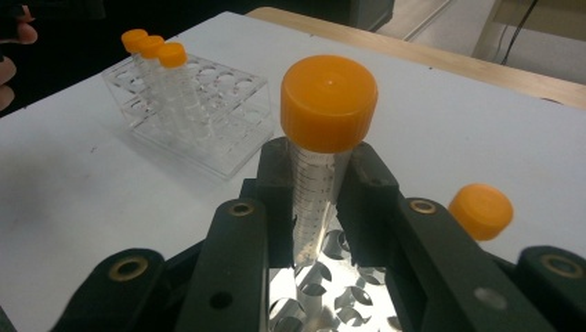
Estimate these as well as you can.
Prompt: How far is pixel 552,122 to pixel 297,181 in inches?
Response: 15.2 in.

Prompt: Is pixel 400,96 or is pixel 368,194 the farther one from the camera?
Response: Pixel 400,96.

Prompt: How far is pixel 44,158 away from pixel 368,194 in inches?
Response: 15.2 in.

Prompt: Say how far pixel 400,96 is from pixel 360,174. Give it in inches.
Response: 13.2 in.

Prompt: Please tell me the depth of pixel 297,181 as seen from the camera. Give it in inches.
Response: 3.4 in.

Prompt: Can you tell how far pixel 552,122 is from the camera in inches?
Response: 13.2 in.

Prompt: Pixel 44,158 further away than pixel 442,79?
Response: No.

